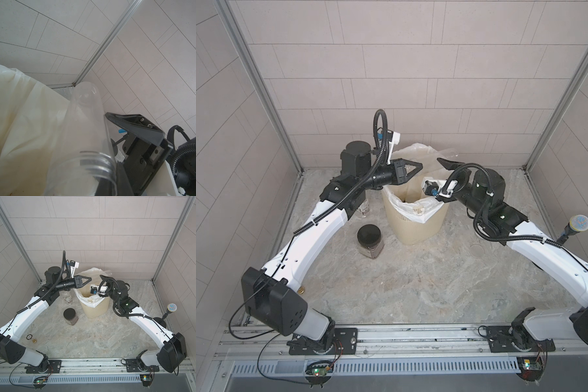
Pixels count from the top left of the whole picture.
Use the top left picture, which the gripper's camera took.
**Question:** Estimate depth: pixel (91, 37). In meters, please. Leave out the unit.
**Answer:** 0.612

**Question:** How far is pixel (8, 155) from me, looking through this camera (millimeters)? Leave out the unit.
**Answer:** 293

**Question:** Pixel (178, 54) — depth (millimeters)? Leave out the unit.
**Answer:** 529

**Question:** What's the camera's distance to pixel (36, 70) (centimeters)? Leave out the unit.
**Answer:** 57.8

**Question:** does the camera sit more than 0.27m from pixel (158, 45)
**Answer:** yes

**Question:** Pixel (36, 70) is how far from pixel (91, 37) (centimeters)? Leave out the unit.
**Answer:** 31.3

